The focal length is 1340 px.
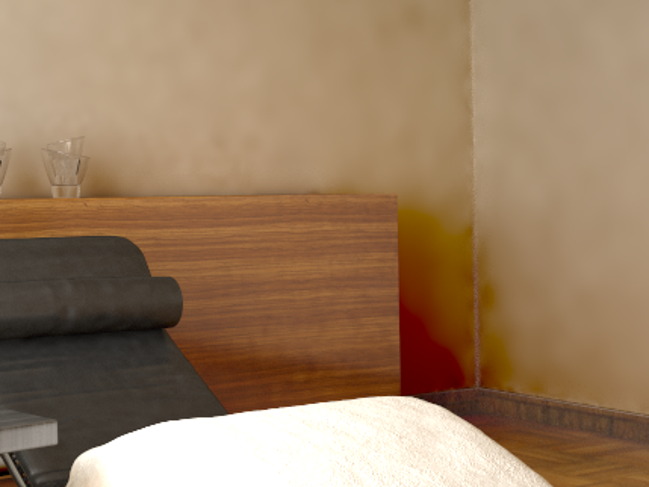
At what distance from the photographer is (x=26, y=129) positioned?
435cm

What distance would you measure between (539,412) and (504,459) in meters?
2.98

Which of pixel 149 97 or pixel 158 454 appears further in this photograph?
pixel 149 97

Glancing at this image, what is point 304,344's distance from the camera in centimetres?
452

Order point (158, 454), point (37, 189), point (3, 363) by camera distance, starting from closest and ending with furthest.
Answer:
point (158, 454) < point (3, 363) < point (37, 189)

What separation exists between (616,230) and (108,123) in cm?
190

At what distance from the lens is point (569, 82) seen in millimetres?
5147

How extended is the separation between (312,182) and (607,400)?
135 centimetres

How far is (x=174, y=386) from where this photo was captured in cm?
320

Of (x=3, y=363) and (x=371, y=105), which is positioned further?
(x=371, y=105)

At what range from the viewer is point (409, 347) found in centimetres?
538

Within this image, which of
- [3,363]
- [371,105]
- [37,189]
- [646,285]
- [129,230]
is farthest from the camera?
[371,105]

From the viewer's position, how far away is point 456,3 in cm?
550

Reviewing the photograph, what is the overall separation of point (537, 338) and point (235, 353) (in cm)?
149

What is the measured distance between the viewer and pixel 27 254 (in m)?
3.29

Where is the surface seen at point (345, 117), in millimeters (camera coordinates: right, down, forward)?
(80, -489, 5164)

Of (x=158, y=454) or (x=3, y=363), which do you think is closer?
(x=158, y=454)

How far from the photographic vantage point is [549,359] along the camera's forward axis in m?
5.29

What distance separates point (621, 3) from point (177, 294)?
2.38 m

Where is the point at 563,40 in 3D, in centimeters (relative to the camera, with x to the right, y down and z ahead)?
(91, -78, 516)

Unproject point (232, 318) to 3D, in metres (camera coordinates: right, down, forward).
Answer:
(-0.30, 0.24, 4.34)

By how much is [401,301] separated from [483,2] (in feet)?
4.17

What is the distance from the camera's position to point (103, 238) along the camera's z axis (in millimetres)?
3487
